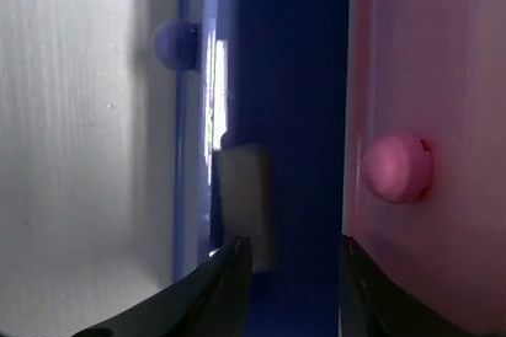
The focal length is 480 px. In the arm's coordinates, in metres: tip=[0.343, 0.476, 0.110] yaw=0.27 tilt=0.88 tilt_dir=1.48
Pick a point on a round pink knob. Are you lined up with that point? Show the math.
Round pink knob: pixel (397, 161)
Where the gripper would land, going straight down: (227, 211)
Error right in the image ~ 0.013 m
Error up in the image ~ 0.027 m
Image right, in the arm's axes = (cos(yaw), sin(yaw)) = (cos(0.27), sin(0.27)) = (0.964, 0.267)
Image up, in the arm's axes = (-sin(yaw), cos(yaw)) = (-0.267, 0.964)
Move = error right * image right + error up * image up = 0.013 * (0.964, 0.267) + 0.027 * (-0.267, 0.964) = (0.005, 0.029) m
Target = tip + move = (0.343, 0.476) + (0.005, 0.029) = (0.348, 0.505) m
Length of the move = sqrt(0.005**2 + 0.029**2) = 0.029 m
Lined up (within 0.02 m)? 0.029 >= 0.02, so no
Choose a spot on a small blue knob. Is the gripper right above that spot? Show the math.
Small blue knob: pixel (175, 41)
Where the gripper would land, going straight down: (227, 211)
Error right in the image ~ -0.029 m
Error up in the image ~ 0.069 m
Image right, in the arm's axes = (cos(yaw), sin(yaw)) = (cos(0.27), sin(0.27)) = (0.964, 0.267)
Image up, in the arm's axes = (-sin(yaw), cos(yaw)) = (-0.267, 0.964)
Move = error right * image right + error up * image up = -0.029 * (0.964, 0.267) + 0.069 * (-0.267, 0.964) = (-0.046, 0.059) m
Target = tip + move = (0.343, 0.476) + (-0.046, 0.059) = (0.297, 0.535) m
Length of the move = sqrt((-0.046)**2 + 0.059**2) = 0.075 m
Lined up (within 0.02 m)? 0.075 >= 0.02, so no
